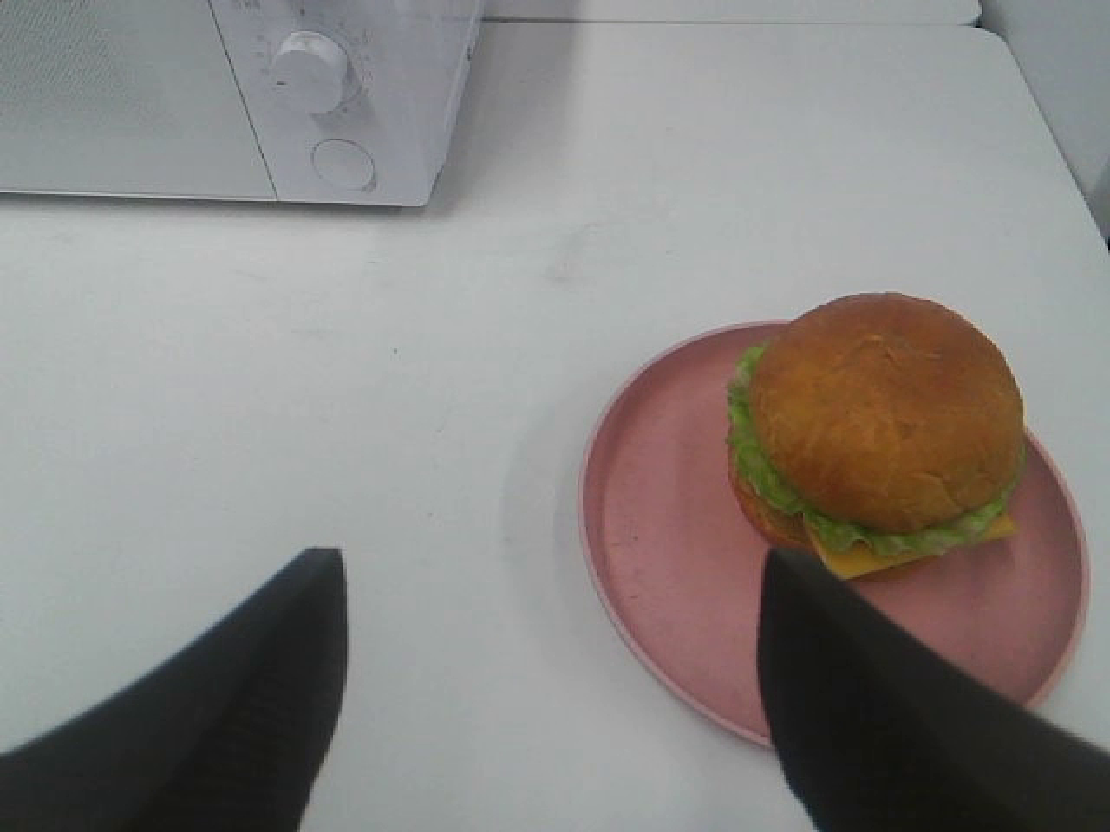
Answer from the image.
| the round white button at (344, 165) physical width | 1.4 inches |
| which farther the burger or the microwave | The microwave |
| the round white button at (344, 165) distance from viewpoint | 19.7 inches |
